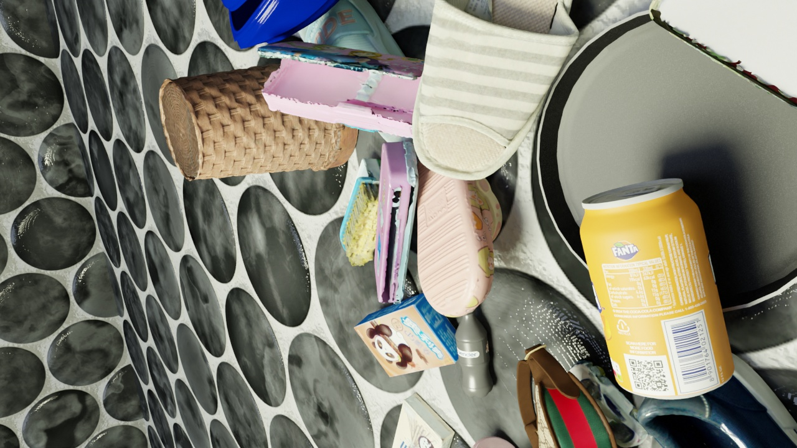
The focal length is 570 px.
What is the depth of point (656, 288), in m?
0.366
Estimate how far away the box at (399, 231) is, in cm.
66.0
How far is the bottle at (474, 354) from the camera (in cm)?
65.5
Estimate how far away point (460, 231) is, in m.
0.546
